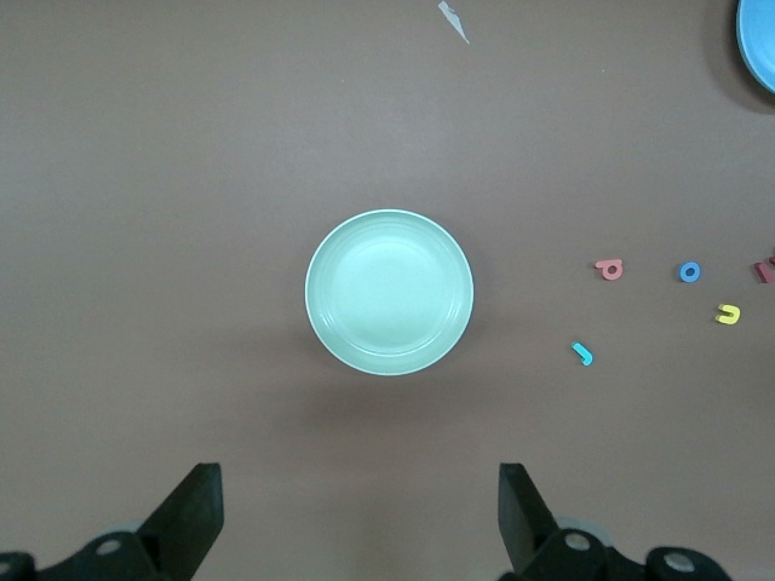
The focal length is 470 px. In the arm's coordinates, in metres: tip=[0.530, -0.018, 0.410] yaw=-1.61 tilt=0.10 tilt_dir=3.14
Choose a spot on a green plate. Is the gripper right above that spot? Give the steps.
Green plate: at (389, 293)
Spot straight below the gripper: (381, 284)
Error right in the image ≈ 0.009 m
Error up in the image ≈ -0.012 m
Image right, in the arm's axes = (cos(yaw), sin(yaw)) = (cos(-1.61), sin(-1.61)) = (-0.039, -0.999)
Image up, in the arm's axes = (-sin(yaw), cos(yaw)) = (0.999, -0.039)
Move = error right * image right + error up * image up = 0.009 * (-0.039, -0.999) + (-0.012) * (0.999, -0.039) = (-0.012, -0.009) m
New position = tip + move = (0.530, -0.018) + (-0.012, -0.009) = (0.518, -0.027) m
Distance to move = sqrt((-0.012)^2 + (-0.009)^2) = 0.015 m
Lined up (within 0.02 m)? 0.015 < 0.02, so yes
